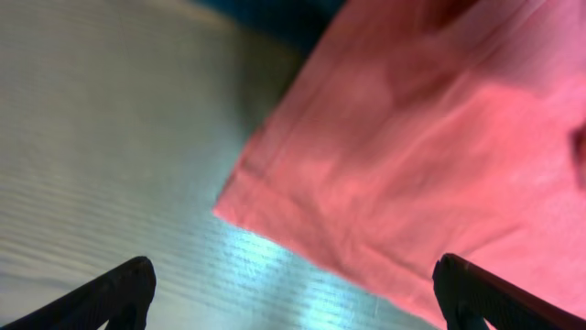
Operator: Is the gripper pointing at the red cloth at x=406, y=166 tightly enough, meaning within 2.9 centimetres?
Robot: No
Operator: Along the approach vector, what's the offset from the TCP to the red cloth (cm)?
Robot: 8.7 centimetres
